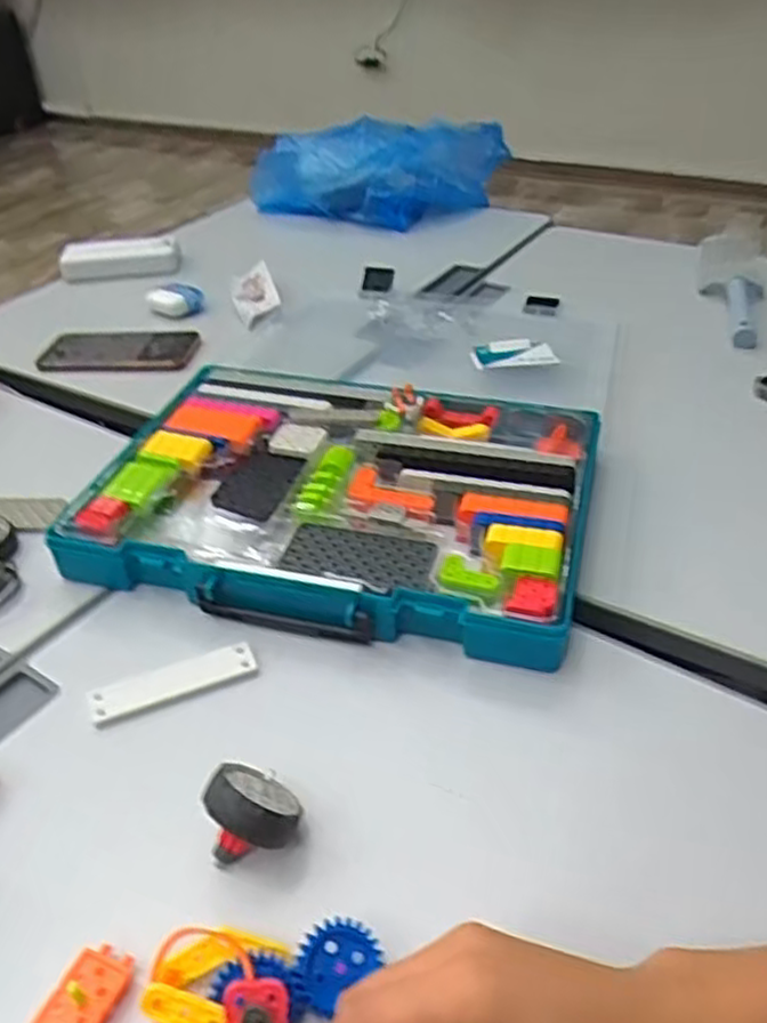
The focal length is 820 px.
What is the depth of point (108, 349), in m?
0.875
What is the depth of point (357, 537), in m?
0.605
